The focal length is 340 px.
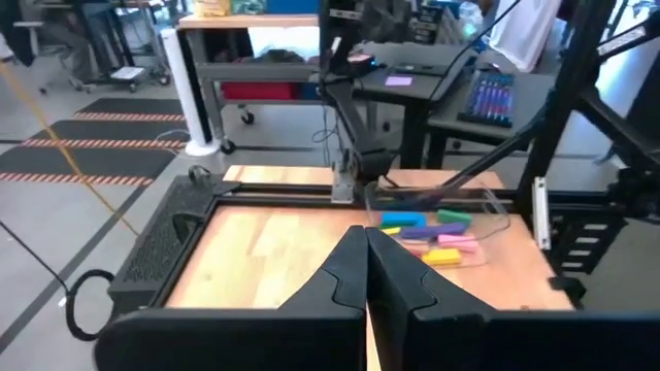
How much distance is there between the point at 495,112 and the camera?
1.043m

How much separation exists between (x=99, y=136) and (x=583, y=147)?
4.153m

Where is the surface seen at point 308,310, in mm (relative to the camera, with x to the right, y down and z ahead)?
(-4, 21, 58)

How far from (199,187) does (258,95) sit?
1.555 m

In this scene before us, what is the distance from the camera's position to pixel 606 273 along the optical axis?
67.31 inches

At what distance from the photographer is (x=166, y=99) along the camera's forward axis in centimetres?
370.4

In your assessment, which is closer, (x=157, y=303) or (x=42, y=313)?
(x=157, y=303)

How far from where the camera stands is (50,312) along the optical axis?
1571 mm

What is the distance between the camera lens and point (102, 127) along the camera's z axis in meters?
3.157

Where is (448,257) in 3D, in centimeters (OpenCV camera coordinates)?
(23.2, 13.7, 67.1)

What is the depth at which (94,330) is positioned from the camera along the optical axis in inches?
56.68

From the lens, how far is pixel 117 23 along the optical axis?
13.253ft

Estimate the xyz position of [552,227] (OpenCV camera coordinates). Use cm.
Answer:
(54.1, 9.5, 81.5)

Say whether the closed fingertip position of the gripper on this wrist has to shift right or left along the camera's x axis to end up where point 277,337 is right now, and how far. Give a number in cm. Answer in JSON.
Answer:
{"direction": "left", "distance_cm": 1.6}

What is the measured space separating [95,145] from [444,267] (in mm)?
3227

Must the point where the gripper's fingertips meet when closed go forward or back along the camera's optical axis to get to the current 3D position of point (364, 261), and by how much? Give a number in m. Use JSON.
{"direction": "back", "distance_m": 0.030}

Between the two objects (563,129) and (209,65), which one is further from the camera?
(209,65)

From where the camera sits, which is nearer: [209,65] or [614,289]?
[614,289]

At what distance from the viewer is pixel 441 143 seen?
3.659 ft

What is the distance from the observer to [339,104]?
82.9cm

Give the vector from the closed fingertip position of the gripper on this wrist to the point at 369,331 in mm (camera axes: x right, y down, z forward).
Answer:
(51, 218, 444)

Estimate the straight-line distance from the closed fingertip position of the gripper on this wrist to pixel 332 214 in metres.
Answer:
0.688

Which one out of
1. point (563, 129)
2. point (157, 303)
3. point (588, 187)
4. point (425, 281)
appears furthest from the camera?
point (588, 187)

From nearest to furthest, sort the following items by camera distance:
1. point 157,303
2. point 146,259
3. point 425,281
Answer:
point 425,281 < point 157,303 < point 146,259

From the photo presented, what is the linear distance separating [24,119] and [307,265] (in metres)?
4.158

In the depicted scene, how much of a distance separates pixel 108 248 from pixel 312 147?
1.576m

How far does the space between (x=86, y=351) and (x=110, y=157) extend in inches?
70.28
